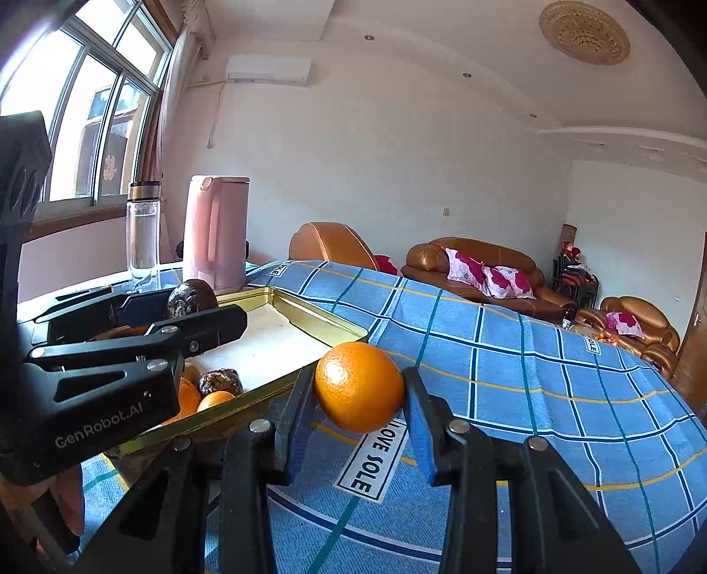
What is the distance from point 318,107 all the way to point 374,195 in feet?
3.480

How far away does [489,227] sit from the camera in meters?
2.965

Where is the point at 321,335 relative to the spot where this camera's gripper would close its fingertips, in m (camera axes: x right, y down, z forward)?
(-0.047, 0.004, 0.222)

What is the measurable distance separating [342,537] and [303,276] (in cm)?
43.9

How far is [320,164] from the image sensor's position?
2296 mm

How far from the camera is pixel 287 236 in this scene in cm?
248.0

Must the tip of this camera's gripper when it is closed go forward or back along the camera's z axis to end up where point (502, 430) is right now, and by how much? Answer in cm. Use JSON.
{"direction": "forward", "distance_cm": 10.0}

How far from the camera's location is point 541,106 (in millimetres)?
2085

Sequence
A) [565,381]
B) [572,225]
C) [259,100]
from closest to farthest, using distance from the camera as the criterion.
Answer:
[565,381] < [259,100] < [572,225]

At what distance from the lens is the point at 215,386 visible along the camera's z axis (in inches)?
7.91

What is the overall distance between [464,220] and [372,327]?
2.931 meters

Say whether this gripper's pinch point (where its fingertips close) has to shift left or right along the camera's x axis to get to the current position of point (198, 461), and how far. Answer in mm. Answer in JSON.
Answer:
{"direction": "left", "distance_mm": 48}

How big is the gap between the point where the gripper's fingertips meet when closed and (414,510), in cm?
11.6

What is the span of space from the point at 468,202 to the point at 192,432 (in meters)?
3.261

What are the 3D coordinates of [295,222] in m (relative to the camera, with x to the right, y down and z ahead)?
(-0.574, -0.771, 2.447)

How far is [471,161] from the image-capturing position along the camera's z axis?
263.4 centimetres

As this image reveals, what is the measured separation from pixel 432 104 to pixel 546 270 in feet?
9.544

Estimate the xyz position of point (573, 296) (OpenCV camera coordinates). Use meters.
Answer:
(2.927, -0.105, 2.808)

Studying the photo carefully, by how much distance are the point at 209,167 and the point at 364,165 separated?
149.3 cm

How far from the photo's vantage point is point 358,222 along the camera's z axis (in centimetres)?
260.0

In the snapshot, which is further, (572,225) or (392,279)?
(572,225)

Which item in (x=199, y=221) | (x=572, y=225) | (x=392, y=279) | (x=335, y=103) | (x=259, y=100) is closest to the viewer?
(x=199, y=221)

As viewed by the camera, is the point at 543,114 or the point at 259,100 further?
the point at 543,114

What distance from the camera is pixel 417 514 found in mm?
143

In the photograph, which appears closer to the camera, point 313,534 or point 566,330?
point 313,534

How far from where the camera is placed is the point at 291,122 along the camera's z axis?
2066 mm

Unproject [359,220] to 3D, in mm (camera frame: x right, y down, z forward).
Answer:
(25, -826, 2595)
